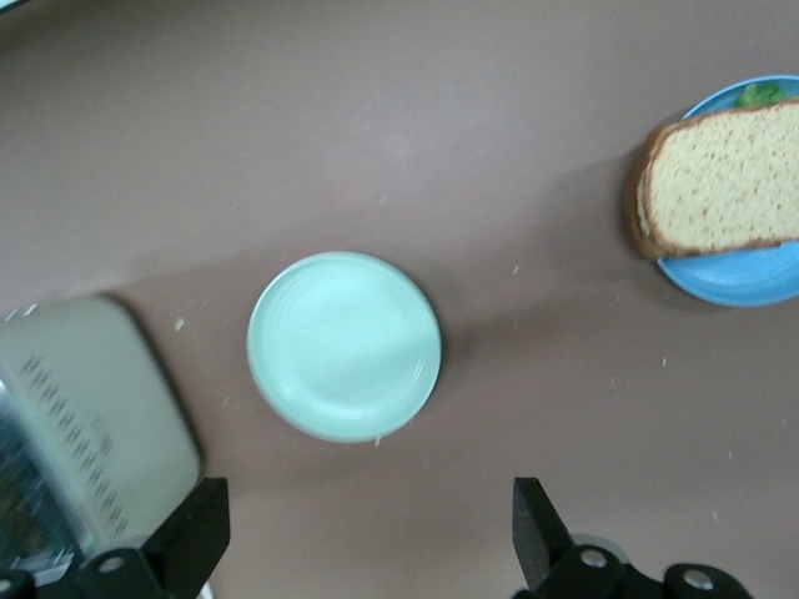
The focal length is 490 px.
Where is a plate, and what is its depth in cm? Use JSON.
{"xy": [342, 333], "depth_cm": 50.7}
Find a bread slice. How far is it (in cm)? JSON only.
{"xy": [712, 187], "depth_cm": 39.2}
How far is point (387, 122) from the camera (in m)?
0.462
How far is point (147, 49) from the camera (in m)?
0.465
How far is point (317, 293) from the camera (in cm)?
49.7
